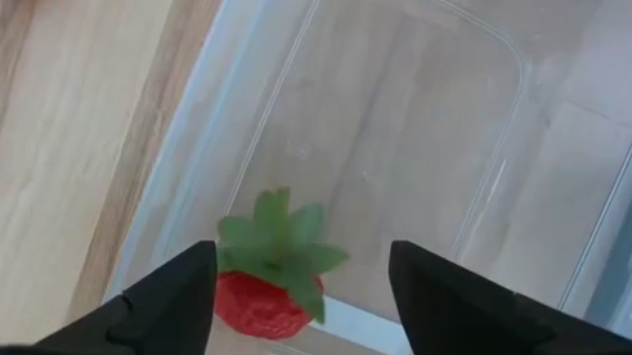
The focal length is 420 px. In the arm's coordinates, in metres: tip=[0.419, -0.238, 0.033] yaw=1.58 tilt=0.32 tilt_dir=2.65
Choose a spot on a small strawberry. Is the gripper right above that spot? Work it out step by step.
Small strawberry: pixel (274, 256)
Spot straight below the gripper: (285, 241)
Gap right in the picture ≈ -0.004 m
Gap up in the picture ≈ -0.005 m
Picture right, in the arm's axes = (cos(yaw), sin(yaw)) = (cos(1.58), sin(1.58)) = (-0.009, 1.000)
Picture up, in the arm's axes = (-sin(yaw), cos(yaw)) = (-1.000, -0.009)
Move = gap right × picture right + gap up × picture up = -0.004 × (-0.009, 1.000) + (-0.005) × (-1.000, -0.009) = (0.005, -0.004) m
Target = tip + move = (0.419, -0.238) + (0.005, -0.004) = (0.424, -0.242) m
Distance to move = √(0.005² + (-0.004)²) = 0.006 m
Lined up (within 0.02 m)? 0.006 < 0.02, so yes
